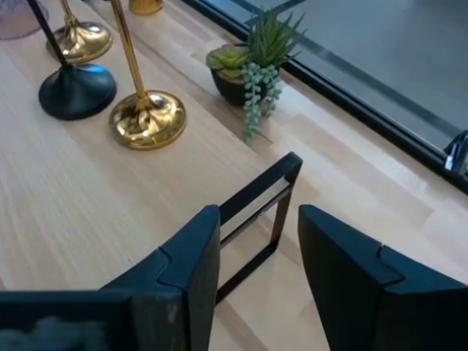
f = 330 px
If someone blew on the gold stem at column 129, row 46 from the side facing away from the middle of the photo, which way would it drift in the image, right or left?
right
Which way should the gripper move sideways to bump into the gold stem at column 129, row 46, right or left, from the camera's view?
left
